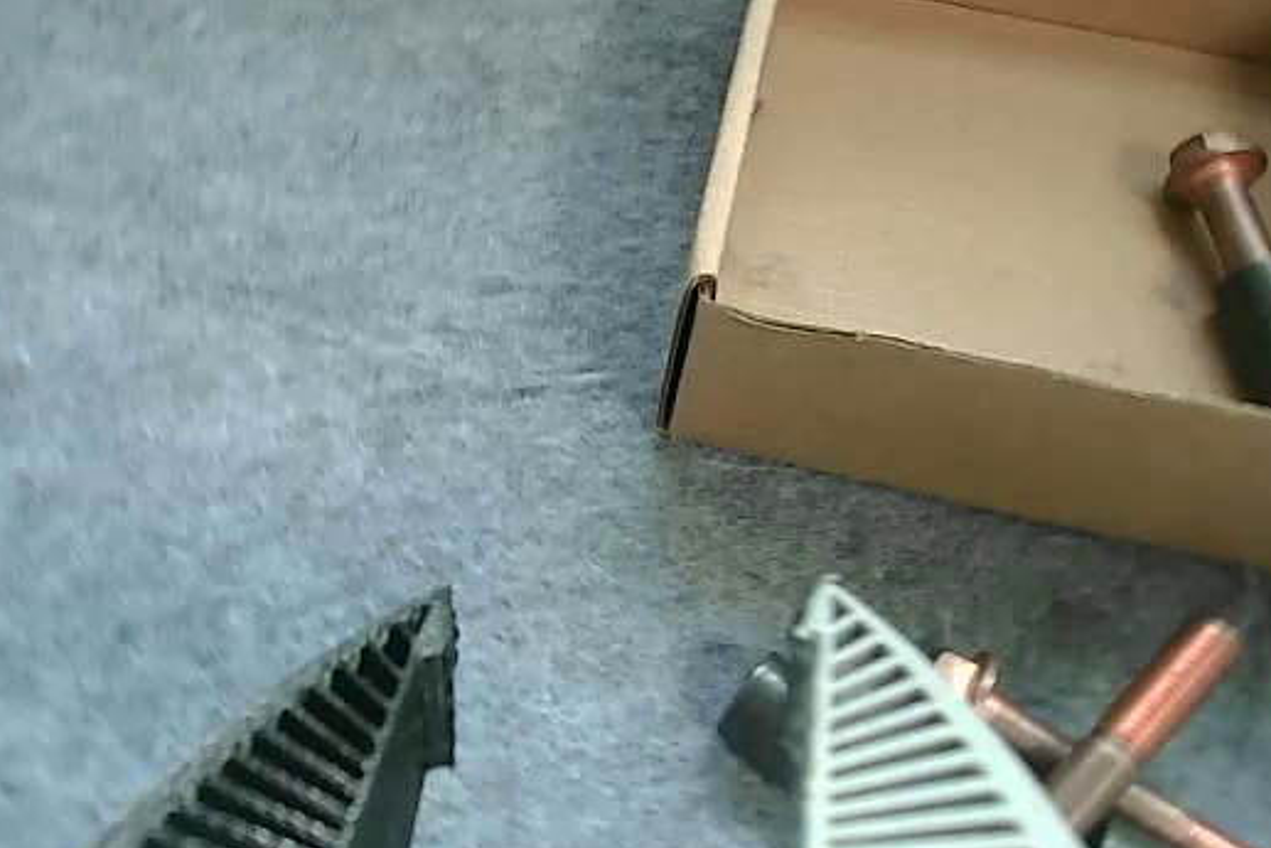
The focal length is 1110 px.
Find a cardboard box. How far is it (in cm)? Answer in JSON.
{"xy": [950, 293], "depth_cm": 24.2}
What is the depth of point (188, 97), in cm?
27.7
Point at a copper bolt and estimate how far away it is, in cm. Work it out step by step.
Pixel: (1213, 175)
Edge pixels: (1213, 132), (1224, 274)
Apparent span = √((1224 - 1213)² + (274 - 132)²) = 142 px
Actual span ≈ 3.3 cm
Distance = focal length · actual span / apparent span = 1110 · 3.3 / 142 = 25.8 cm
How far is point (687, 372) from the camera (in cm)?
20.7
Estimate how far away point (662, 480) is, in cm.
22.4
